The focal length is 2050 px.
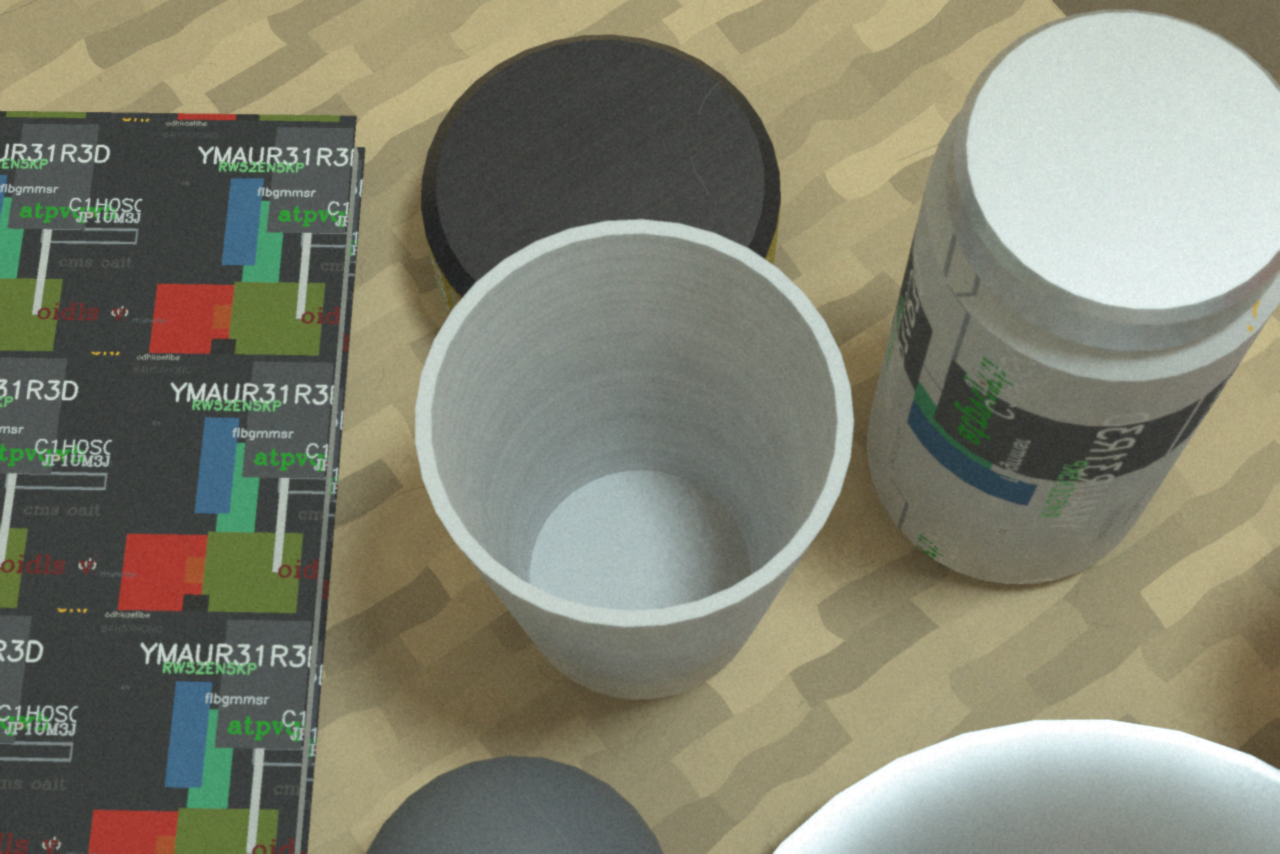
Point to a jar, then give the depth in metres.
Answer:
(1076, 290), 0.345 metres

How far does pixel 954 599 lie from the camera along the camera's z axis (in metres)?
0.477

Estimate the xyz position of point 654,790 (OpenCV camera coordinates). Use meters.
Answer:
(0.003, 0.082, 0.461)

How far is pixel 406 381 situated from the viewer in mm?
499

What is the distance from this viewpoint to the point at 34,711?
0.453 metres

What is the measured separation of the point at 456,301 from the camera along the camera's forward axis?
480 millimetres

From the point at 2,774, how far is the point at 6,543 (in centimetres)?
5.3

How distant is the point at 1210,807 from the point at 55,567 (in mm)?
262

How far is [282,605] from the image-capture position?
46.1 cm

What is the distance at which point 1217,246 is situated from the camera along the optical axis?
348mm

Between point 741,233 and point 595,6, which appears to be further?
point 595,6

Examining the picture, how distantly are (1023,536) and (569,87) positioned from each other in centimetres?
15.2

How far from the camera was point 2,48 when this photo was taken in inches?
21.08

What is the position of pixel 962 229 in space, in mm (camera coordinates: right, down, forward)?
(56, -35, 358)

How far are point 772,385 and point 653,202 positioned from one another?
0.246 ft

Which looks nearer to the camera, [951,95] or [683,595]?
[683,595]

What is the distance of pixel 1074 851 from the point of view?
446 mm
